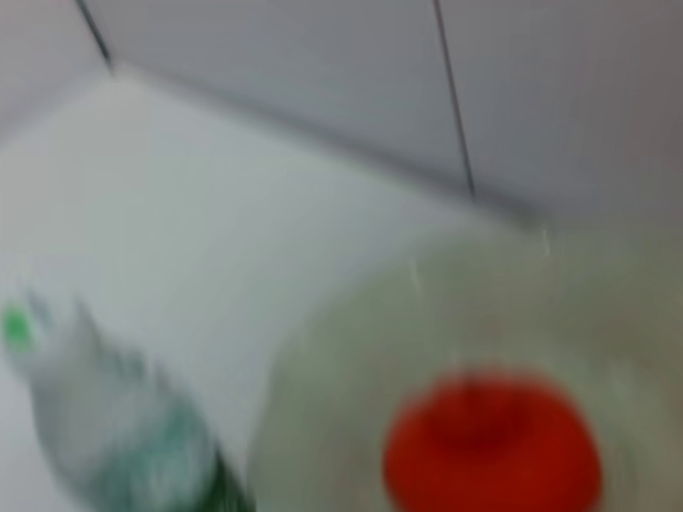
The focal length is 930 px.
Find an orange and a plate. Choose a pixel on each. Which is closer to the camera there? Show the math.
Orange: at (493, 466), depth ≈ 35.8 cm
Plate: at (355, 374), depth ≈ 42.9 cm
Comparison: 35.8 < 42.9
Closer: orange
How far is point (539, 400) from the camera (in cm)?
36.1
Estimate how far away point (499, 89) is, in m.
0.475
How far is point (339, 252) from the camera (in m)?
0.528
